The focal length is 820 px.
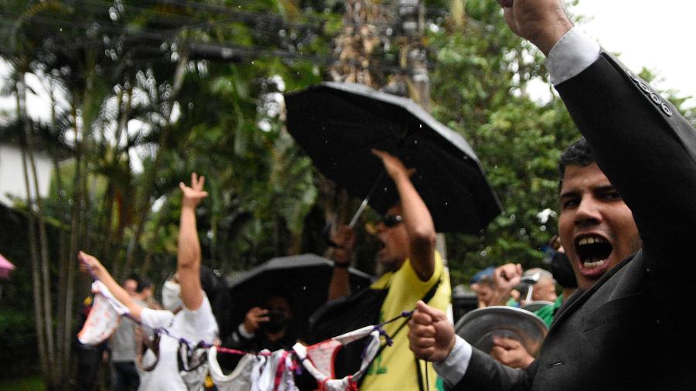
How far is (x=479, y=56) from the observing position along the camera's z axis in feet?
47.8

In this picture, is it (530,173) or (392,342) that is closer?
(392,342)

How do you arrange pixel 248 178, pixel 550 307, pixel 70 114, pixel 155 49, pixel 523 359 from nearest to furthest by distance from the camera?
pixel 523 359 < pixel 550 307 < pixel 155 49 < pixel 70 114 < pixel 248 178

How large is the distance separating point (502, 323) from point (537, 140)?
10552mm

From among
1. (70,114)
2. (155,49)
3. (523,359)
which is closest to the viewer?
(523,359)

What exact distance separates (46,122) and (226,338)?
367 inches

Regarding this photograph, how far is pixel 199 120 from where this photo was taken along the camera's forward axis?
44.0 feet

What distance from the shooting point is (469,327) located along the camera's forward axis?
3.42 m

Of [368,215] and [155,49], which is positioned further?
[368,215]

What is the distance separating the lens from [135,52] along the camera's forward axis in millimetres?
13289

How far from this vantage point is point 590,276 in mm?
2045

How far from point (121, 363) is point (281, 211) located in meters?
6.24

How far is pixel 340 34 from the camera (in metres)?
12.1

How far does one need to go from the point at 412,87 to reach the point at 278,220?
29.8 ft

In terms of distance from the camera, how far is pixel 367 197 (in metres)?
4.88

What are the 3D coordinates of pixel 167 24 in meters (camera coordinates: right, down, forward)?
(-2.77, -2.63, 12.53)

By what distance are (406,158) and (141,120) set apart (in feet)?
33.3

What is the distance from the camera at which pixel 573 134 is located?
1409 centimetres

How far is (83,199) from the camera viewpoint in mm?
13719

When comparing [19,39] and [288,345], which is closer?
[288,345]

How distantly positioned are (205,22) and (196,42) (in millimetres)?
1566

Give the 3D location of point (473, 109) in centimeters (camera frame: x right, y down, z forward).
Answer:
(224, -154, 1455)

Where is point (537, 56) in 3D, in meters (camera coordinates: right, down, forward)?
(3.29, -2.43, 14.21)
